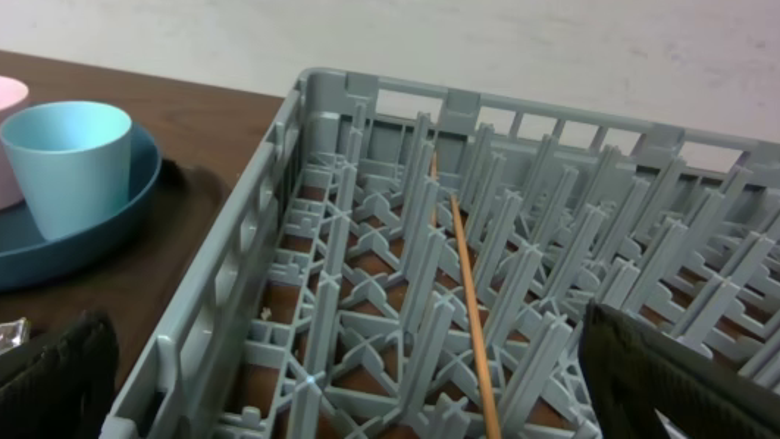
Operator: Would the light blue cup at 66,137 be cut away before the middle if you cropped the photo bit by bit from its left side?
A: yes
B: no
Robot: A
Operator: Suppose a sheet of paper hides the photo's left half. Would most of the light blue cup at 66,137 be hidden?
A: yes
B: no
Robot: A
